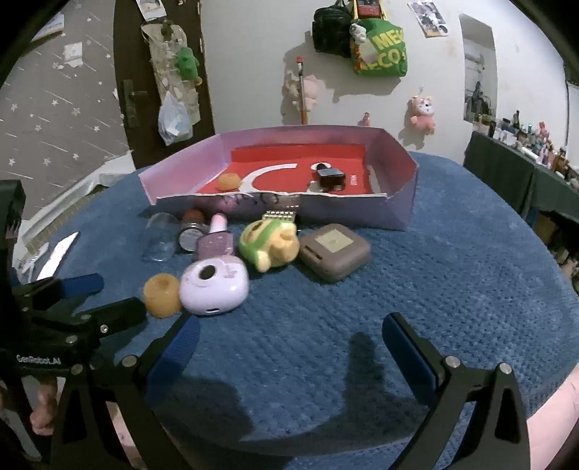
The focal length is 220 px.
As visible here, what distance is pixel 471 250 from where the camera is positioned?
0.167m

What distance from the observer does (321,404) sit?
95mm

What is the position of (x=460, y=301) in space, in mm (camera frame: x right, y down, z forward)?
(128, 38, 128)

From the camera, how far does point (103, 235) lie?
0.845 feet

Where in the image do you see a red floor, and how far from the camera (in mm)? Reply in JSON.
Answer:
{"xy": [277, 159], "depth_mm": 388}

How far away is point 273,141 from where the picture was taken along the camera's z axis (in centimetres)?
37.6

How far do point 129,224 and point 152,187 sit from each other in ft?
0.243

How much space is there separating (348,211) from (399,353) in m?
0.139

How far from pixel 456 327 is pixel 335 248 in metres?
0.108

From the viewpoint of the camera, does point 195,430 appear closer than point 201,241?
Yes

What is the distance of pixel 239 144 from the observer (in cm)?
39.2

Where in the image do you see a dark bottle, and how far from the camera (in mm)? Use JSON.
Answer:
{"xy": [329, 177], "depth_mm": 260}

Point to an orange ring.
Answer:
(162, 289)

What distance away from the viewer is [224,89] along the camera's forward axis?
1.191 metres

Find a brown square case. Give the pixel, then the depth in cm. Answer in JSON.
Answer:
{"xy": [335, 251], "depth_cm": 16.0}

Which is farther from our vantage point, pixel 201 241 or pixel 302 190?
pixel 302 190

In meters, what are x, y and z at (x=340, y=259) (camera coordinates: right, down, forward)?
(0.035, 0.006, 0.154)

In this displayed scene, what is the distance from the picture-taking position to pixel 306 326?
13.4 centimetres

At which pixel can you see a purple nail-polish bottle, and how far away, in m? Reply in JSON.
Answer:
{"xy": [213, 243], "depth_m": 0.179}

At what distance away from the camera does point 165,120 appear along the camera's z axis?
0.851 metres

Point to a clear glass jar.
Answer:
(159, 235)

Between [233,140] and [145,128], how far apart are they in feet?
2.687

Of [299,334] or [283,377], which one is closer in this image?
[283,377]
